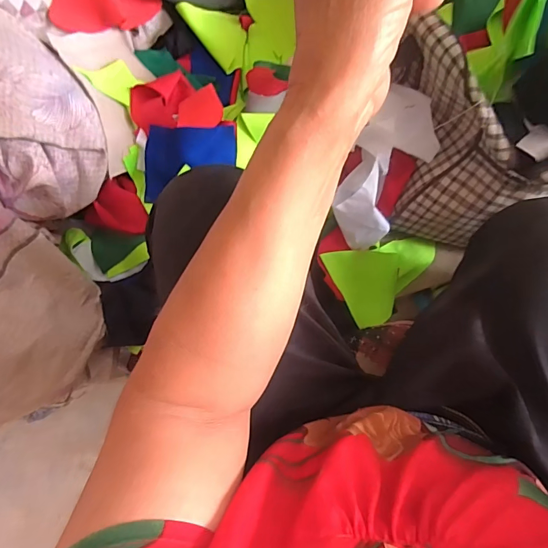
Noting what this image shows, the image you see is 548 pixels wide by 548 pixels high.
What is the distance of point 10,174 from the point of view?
45.7 centimetres

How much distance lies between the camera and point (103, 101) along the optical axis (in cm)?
55.1

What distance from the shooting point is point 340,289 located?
0.651 meters

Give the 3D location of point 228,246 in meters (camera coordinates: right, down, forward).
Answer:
(-0.025, -0.015, 0.216)

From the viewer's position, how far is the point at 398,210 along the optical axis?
613mm

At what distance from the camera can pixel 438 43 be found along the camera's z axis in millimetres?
480

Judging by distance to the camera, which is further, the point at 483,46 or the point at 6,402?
the point at 483,46

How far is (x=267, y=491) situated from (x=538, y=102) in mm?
554

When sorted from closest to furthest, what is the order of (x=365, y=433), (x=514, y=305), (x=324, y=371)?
(x=365, y=433) → (x=324, y=371) → (x=514, y=305)

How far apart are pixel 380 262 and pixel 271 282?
0.459 metres

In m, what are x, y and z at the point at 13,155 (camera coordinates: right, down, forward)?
(-0.297, -0.134, 0.453)

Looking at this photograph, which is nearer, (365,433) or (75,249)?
(365,433)

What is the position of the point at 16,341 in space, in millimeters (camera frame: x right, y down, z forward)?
(-283, 75, 431)

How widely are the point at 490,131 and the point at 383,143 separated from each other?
0.128 metres

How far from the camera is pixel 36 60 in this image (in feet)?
1.510

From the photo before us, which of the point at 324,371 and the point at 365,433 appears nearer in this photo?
the point at 365,433

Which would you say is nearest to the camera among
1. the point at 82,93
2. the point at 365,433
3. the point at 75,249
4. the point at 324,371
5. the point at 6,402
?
the point at 365,433

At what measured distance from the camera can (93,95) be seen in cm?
53.5

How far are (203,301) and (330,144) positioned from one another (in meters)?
0.106

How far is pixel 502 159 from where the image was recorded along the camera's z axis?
0.497 m

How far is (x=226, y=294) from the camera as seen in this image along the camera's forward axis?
21.8 centimetres

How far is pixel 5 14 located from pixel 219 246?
1.628 ft

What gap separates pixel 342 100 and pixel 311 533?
216 mm
